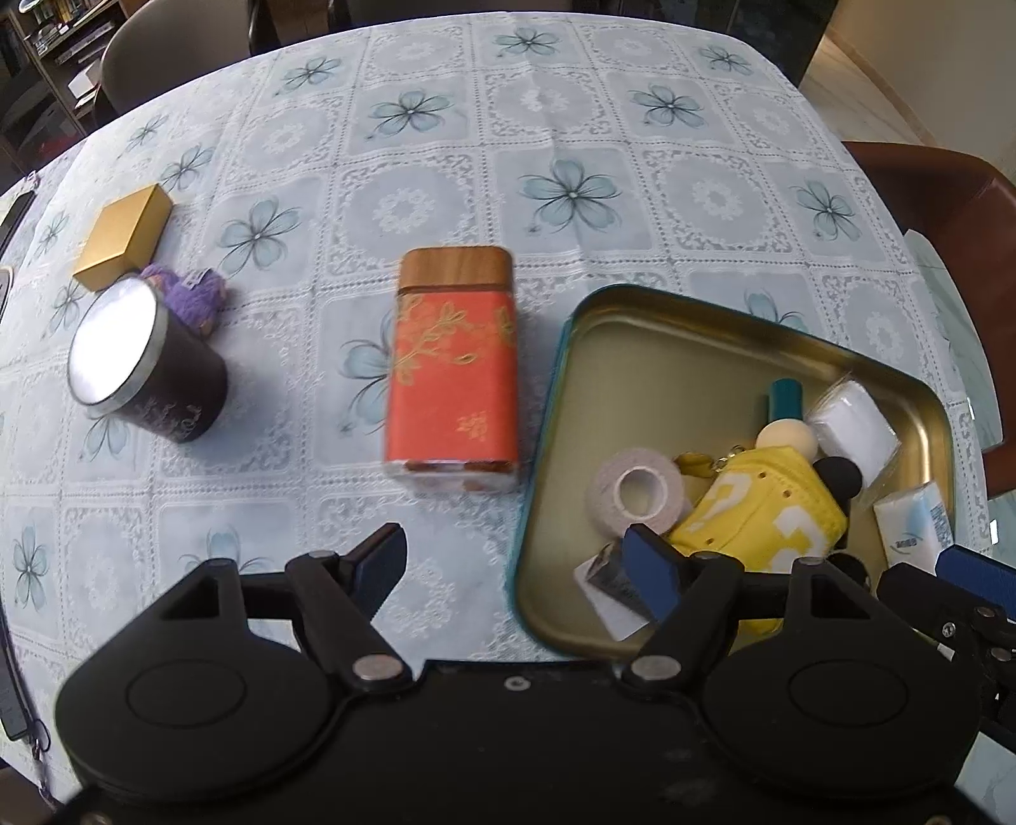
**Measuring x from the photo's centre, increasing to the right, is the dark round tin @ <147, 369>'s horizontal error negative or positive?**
negative

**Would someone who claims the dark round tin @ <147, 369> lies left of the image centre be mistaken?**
no

